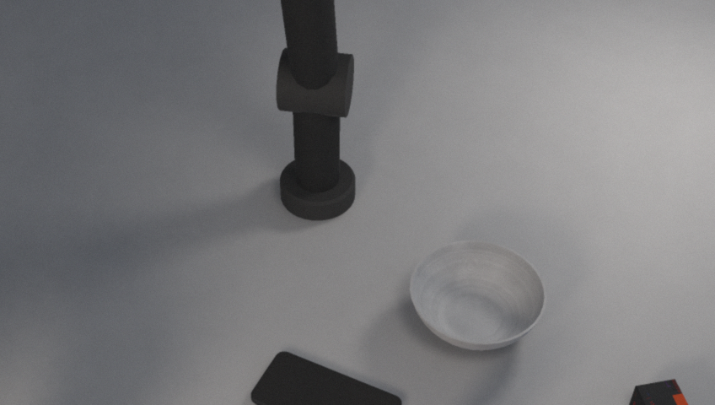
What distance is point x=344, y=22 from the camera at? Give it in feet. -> 5.6
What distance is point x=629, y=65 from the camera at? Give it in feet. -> 5.4
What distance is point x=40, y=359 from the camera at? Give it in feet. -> 4.0
